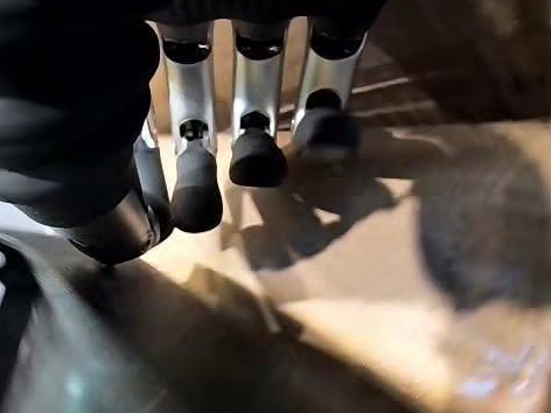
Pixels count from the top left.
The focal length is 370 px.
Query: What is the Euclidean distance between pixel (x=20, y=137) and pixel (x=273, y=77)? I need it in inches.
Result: 3.9in
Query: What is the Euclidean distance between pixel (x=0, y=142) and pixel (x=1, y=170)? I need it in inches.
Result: 0.5in
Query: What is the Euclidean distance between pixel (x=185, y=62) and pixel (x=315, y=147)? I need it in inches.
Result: 2.3in
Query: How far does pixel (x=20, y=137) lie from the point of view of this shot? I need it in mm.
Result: 63mm
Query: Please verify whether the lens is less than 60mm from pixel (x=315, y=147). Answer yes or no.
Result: No
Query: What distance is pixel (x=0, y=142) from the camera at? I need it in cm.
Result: 6.3cm
